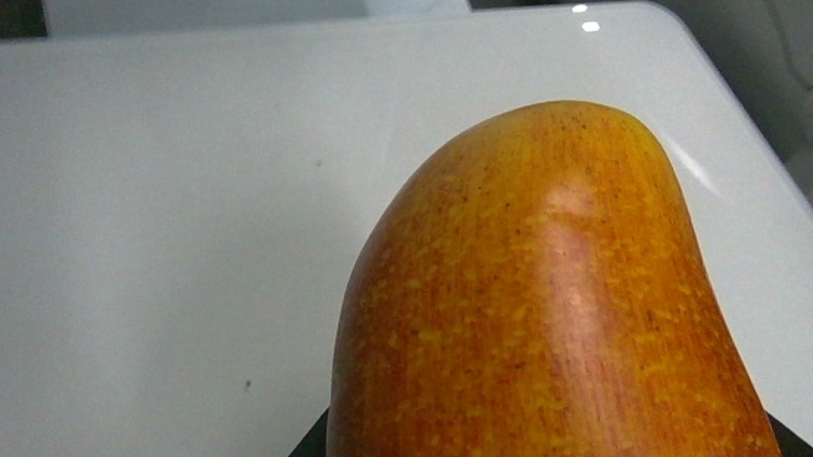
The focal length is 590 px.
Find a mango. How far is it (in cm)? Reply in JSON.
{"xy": [556, 384], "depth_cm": 6.0}
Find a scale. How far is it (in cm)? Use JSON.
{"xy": [160, 237], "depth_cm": 16.8}
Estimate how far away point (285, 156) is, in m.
0.19
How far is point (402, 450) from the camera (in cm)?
6.1
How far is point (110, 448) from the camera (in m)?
0.14
